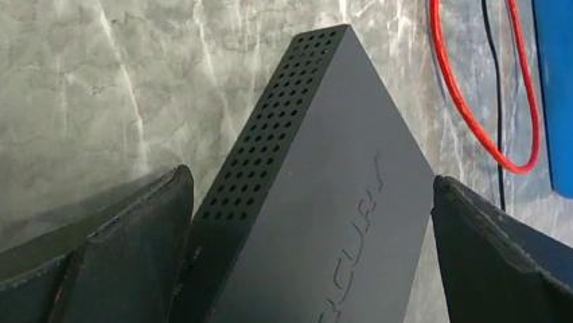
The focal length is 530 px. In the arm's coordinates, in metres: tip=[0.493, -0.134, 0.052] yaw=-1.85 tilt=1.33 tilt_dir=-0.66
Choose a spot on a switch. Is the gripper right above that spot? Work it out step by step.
Switch: at (308, 241)
Where the gripper would land: (277, 187)
Offset right in the picture ≈ 0.017 m
Offset up in the picture ≈ -0.015 m
Picture right, in the arm's axes = (cos(yaw), sin(yaw)) = (cos(-1.85), sin(-1.85)) = (-0.276, -0.961)
Picture up, in the arm's axes = (-sin(yaw), cos(yaw)) = (0.961, -0.276)
Move = offset right × picture right + offset up × picture up = 0.017 × (-0.276, -0.961) + (-0.015) × (0.961, -0.276) = (-0.019, -0.012) m
Target = tip + move = (0.493, -0.134) + (-0.019, -0.012) = (0.474, -0.146) m
Length of the move = √((-0.019)² + (-0.012)²) = 0.022 m
Lined up (within 0.02 m)? 0.022 ≥ 0.02, so no
